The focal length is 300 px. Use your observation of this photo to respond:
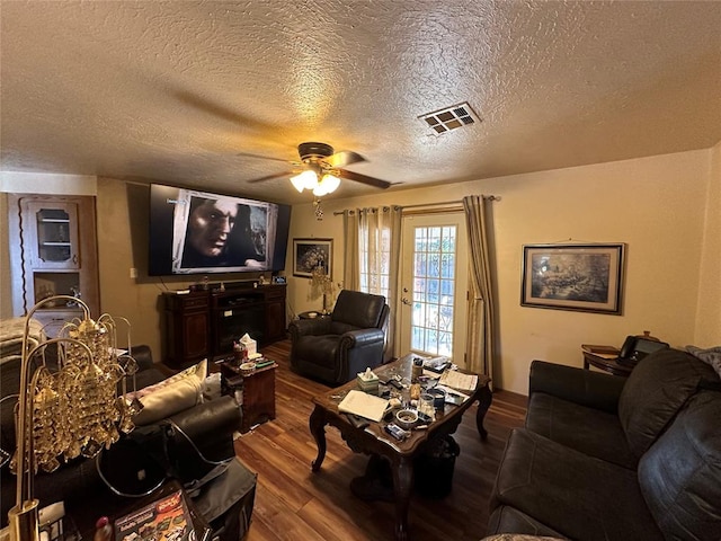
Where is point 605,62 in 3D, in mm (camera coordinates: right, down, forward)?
(1069, -907, 1296)

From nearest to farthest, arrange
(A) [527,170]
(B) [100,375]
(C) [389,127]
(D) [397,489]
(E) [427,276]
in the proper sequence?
(B) [100,375], (D) [397,489], (C) [389,127], (A) [527,170], (E) [427,276]

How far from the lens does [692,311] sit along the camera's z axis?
7.89 ft

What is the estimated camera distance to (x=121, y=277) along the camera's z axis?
371 centimetres

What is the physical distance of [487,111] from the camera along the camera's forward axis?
175 centimetres

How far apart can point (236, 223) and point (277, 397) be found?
248 cm

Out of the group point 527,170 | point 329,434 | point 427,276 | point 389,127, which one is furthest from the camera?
point 427,276

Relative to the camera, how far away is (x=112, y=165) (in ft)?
9.80

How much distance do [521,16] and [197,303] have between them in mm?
4219

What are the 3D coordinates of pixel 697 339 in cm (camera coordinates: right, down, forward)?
(266, 55, 234)

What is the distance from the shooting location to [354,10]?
1.04 meters

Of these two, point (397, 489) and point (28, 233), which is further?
point (28, 233)

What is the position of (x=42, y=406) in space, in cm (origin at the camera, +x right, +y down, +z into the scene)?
(-81, 34, 75)

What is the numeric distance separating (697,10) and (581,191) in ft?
6.64

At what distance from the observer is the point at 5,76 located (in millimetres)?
1420

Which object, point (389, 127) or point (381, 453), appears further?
point (389, 127)

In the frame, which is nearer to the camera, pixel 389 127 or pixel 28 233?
pixel 389 127

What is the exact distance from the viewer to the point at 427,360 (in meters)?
2.73

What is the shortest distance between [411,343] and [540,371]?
191cm

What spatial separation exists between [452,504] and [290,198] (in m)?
4.41

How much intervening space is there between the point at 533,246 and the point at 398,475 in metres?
2.58

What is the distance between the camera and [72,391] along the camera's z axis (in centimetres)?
76

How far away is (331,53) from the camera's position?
1271mm
